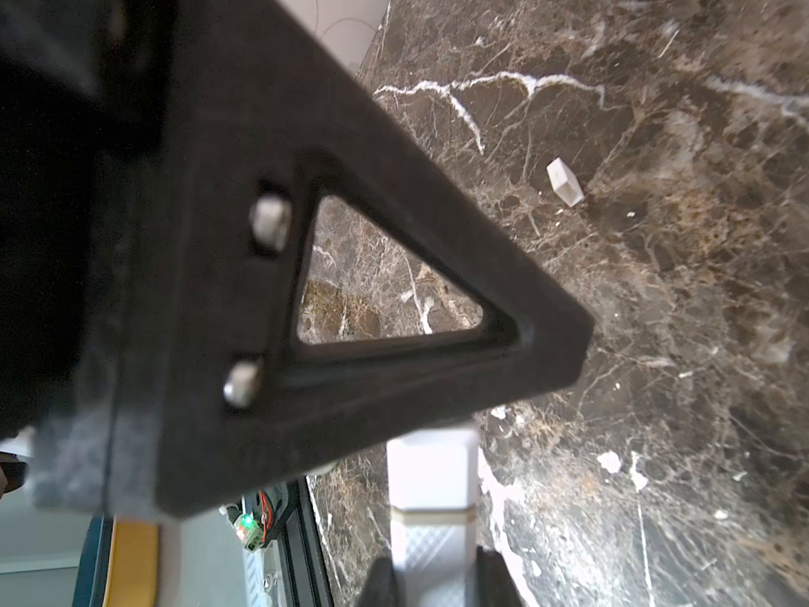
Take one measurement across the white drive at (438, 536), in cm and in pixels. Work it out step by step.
True span ≈ 1.8 cm
Opposite edges: (391, 539), (475, 535)
Span in pixels = √((475 − 391)² + (539 − 535)²) = 84 px
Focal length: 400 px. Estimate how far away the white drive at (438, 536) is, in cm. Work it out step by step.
Distance from the camera = focal length × true span ÷ span in pixels = 400 × 1.8 ÷ 84 = 8.6 cm
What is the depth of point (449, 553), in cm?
8.6
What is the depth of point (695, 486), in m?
0.145
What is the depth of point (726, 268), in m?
0.153
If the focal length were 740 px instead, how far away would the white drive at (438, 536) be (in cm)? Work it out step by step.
Distance from the camera = focal length × true span ÷ span in pixels = 740 × 1.8 ÷ 84 = 15.9 cm
